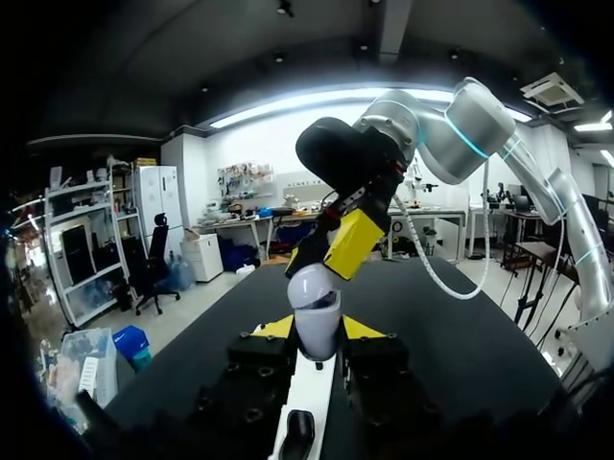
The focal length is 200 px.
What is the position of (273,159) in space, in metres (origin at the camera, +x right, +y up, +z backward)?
(-0.783, 1.360, -3.116)

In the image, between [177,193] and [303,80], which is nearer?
[303,80]

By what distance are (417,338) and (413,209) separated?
2205 millimetres

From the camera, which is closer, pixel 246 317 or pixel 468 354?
pixel 468 354

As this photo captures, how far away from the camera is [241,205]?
3.316 meters

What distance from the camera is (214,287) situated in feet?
7.619

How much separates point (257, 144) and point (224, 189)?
1.020m

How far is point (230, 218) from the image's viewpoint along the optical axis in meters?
3.011

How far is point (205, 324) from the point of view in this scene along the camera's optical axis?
37.7 centimetres

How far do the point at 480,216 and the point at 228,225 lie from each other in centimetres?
400.4

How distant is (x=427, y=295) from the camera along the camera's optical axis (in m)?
0.420

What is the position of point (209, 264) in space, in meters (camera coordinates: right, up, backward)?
(-1.538, -0.315, -2.489)

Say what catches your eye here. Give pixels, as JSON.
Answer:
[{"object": "case", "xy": [316, 310]}]

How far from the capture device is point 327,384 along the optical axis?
0.222m

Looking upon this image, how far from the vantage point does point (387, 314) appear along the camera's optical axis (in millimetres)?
379

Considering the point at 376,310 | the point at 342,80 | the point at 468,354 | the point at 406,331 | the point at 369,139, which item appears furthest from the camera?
the point at 342,80

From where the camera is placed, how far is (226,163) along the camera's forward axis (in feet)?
10.722

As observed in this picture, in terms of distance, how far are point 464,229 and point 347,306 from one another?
2367 millimetres
